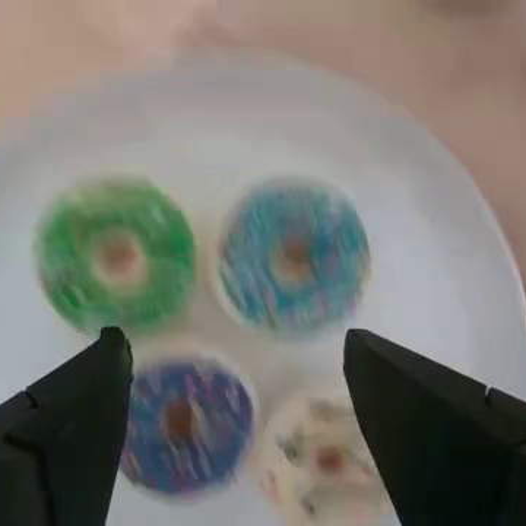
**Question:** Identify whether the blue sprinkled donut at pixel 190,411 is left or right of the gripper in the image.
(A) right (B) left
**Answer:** (B)

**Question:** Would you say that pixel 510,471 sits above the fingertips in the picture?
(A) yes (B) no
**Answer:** (B)

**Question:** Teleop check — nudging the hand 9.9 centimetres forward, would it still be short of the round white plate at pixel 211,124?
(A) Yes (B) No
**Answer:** (B)

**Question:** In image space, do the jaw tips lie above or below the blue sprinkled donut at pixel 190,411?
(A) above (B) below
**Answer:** (A)

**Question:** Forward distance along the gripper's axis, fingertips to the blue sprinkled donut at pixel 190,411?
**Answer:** 2.0 centimetres

